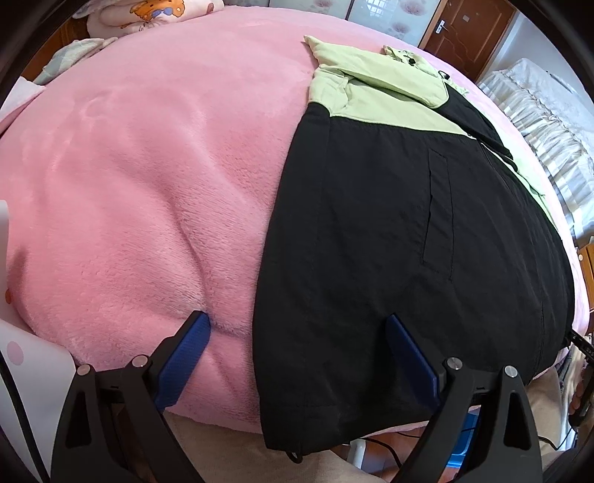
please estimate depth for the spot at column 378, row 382 3.7 inches
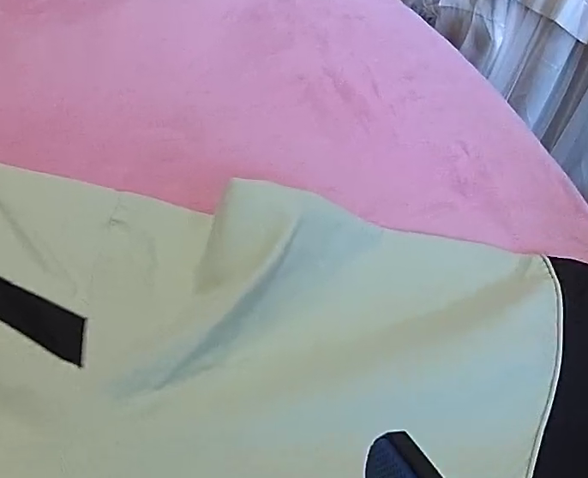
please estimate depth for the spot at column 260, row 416 7.3 inches
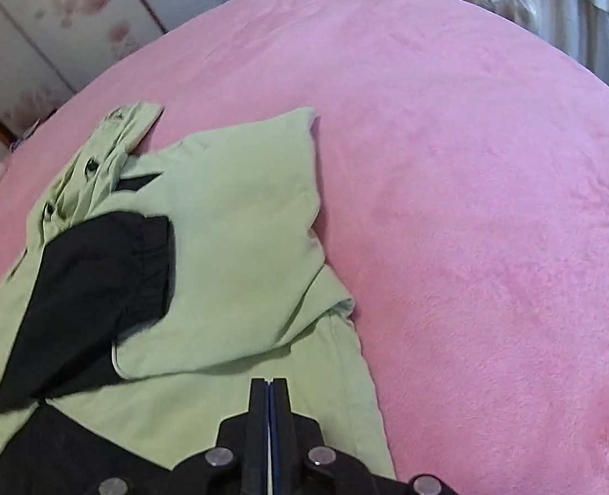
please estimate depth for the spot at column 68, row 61 56.4 inches
